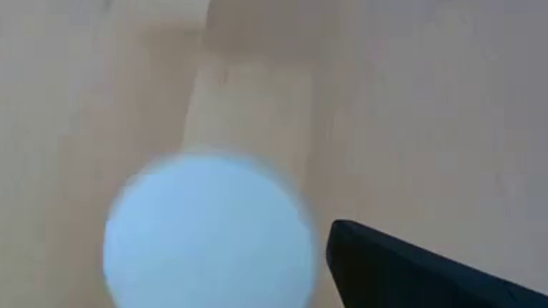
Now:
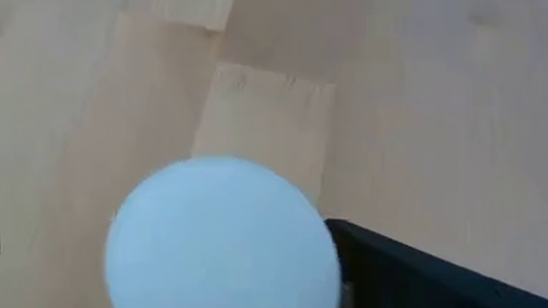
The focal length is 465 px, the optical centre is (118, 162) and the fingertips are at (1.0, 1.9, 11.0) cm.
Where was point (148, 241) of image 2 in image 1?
[143, 235]
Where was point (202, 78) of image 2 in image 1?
[187, 74]
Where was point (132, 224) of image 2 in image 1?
[128, 216]
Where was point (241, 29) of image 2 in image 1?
[220, 21]
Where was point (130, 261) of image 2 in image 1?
[127, 251]
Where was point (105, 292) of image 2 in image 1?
[105, 288]
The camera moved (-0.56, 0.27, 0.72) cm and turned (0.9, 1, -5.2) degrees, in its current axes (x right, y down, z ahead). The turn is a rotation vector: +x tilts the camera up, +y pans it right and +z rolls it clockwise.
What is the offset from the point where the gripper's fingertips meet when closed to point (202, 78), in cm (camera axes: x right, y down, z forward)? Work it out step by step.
In image 1: (187, 74)
Lens distortion: small
Without the rotation = (187, 74) rotated by (-0.9, -1, 5.2) degrees = (186, 88)
Shift in x = 186 - 202 = -16 px
Pixels from centre = 186 - 118 = 68 px
Depth = (focal length * move right - pixels from centre * move ahead) / shift = (465 * (-0.56) - 68 * 0.72) / (-16) = (-260.4 - 48.96) / (-16) = -309.36 / (-16) = 19.3 cm
Right of the camera = (x - centre x) * depth / focal length = (202 - 118) * 19.3 / 465 = 3.5 cm
Down from the camera = (y - centre y) * depth / focal length = (78 - 162) * 19.3 / 465 = -3.5 cm
From the fingertips = (right, down, depth) - fingertips = (3.5, -3.5, 19.3) - (1.0, 1.9, 11.0) = (2.5, -5.4, 8.3) cm
Would the fingertips close on that exact spot? no
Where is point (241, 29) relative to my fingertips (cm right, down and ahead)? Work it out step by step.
In image 1: (220, 21)
Lens distortion: small
Without the rotation = (220, 21) rotated by (-0.9, -1, 5.2) degrees = (223, 39)
Shift in x = 223 - 241 = -18 px
Pixels from centre = 223 - 118 = 105 px
Depth = (focal length * move right - pixels from centre * move ahead) / shift = (465 * (-0.56) - 105 * 0.72) / (-18) = (-260.4 - 75.6) / (-18) = -336 / (-18) = 18.7 cm
Right of the camera = (x - centre x) * depth / focal length = (241 - 118) * 18.7 / 465 = 4.9 cm
Down from the camera = (y - centre y) * depth / focal length = (29 - 162) * 18.7 / 465 = -5.3 cm
From the fingertips = (right, down, depth) - fingertips = (4.9, -5.3, 18.7) - (1.0, 1.9, 11.0) = (3.9, -7.2, 7.7) cm
Would the fingertips close on that exact spot? no
